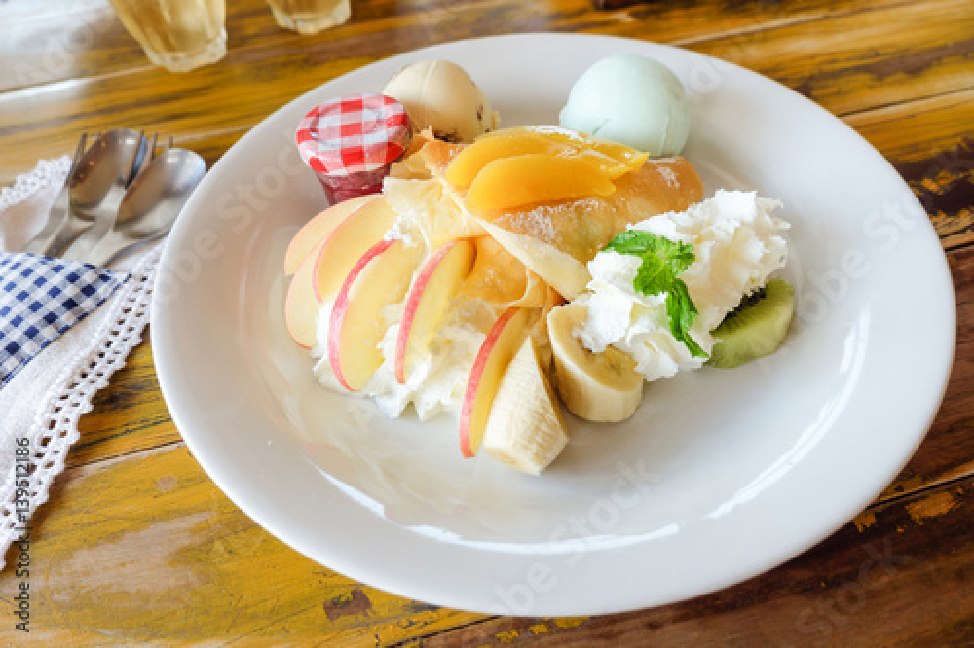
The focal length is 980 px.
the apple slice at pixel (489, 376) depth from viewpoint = 33.9 centimetres
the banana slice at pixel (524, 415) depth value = 32.6 centimetres
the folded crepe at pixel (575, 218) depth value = 36.6 centimetres
